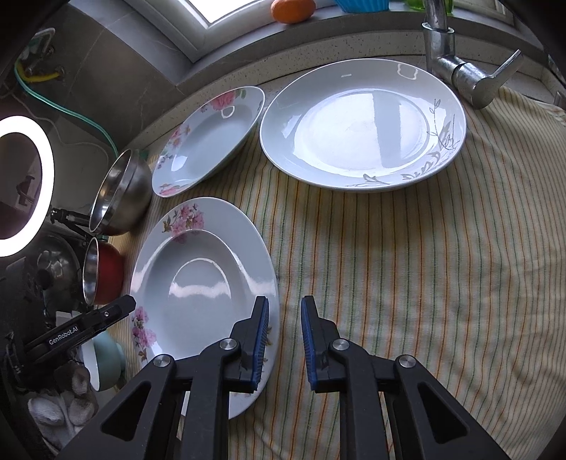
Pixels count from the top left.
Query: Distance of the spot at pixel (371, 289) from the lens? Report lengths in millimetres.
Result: That's 132 millimetres.
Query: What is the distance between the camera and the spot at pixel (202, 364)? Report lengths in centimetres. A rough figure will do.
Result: That's 6 centimetres.
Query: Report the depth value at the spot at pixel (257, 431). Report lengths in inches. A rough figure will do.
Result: Roughly 5 inches from the viewpoint.
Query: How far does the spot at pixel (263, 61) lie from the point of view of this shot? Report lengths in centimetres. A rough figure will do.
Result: Roughly 27 centimetres from the viewpoint.
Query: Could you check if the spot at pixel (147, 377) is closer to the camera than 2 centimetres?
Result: nope
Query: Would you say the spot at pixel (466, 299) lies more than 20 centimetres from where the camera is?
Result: nope
